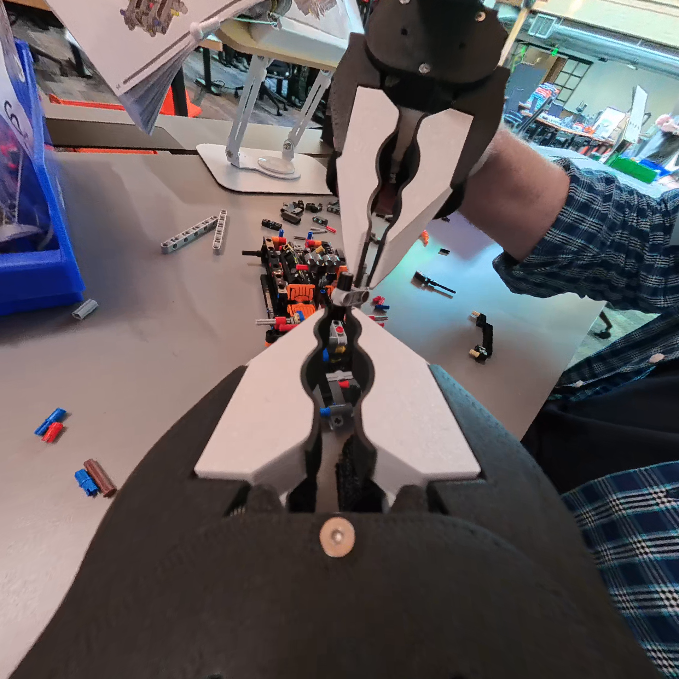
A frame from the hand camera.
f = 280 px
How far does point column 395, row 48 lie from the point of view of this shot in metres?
0.147

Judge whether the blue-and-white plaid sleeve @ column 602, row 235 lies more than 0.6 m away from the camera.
No

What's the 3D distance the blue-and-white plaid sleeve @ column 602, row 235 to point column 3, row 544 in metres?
0.453

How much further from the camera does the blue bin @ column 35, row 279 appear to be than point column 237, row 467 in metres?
0.112

